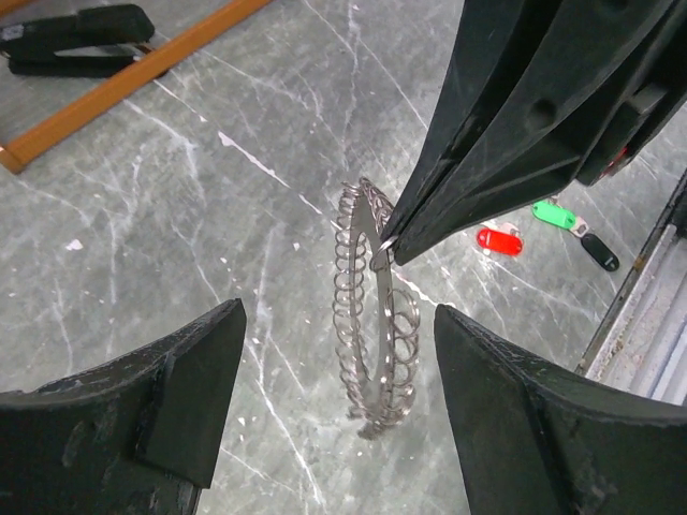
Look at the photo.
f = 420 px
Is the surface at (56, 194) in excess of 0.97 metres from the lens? Nope.
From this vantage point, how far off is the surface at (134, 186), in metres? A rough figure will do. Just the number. 0.41
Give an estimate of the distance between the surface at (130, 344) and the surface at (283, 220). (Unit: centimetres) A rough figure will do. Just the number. 18
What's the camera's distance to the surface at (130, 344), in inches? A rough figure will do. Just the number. 14
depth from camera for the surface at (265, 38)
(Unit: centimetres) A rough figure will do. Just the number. 50
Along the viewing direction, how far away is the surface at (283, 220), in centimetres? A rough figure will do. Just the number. 42
